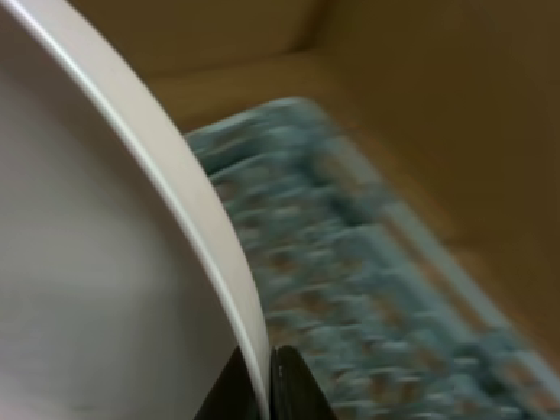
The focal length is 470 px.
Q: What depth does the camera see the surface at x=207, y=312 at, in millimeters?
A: 96
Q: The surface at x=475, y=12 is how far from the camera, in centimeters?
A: 54.2
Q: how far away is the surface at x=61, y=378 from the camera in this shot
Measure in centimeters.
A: 12.2
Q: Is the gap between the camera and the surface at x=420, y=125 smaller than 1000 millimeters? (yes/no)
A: yes
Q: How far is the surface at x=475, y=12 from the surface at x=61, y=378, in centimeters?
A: 57.6
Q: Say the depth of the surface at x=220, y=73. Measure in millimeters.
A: 655
